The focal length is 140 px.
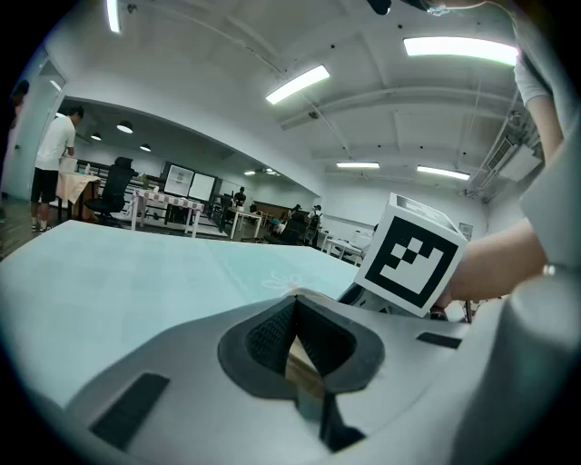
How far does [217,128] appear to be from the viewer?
233.9cm

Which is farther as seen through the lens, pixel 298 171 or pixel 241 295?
pixel 298 171

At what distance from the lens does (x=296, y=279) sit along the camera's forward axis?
375mm

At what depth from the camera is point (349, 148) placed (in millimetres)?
3487

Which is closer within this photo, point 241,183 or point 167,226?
point 167,226

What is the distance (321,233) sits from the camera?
196.88 inches

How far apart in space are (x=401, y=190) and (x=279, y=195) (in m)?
4.417

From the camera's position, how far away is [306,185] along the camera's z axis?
4.628 meters

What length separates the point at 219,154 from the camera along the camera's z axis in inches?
180.15

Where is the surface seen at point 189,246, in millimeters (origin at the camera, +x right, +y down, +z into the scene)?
(-308, 48, 352)

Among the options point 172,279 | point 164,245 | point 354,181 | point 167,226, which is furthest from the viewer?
point 354,181

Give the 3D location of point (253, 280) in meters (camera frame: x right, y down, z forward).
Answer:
(-0.090, 0.116, 0.302)

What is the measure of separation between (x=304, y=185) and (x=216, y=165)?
3476 mm

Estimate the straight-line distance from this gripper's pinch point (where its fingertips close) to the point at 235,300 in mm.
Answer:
162

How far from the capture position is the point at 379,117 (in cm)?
204.4

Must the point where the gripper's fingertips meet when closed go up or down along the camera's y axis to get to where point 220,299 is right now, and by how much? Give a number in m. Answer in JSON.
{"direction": "down", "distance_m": 0.062}

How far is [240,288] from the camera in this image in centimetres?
25.2

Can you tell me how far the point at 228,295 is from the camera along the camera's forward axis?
8.53 inches

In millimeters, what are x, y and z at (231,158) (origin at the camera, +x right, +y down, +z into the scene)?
(-2434, -2862, 4808)

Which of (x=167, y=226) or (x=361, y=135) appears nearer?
(x=167, y=226)

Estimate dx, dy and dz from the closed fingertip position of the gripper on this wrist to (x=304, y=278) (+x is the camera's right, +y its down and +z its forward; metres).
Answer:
(0.028, 0.091, 0.289)

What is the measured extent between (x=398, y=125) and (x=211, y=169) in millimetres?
5864

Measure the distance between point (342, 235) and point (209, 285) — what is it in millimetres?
5057

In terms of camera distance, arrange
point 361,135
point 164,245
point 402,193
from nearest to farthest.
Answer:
point 164,245, point 361,135, point 402,193

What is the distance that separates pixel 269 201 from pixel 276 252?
5.001 metres

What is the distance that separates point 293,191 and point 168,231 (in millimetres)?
4754

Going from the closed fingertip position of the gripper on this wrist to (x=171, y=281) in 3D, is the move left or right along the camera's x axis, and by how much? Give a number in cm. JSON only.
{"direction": "left", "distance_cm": 22.0}
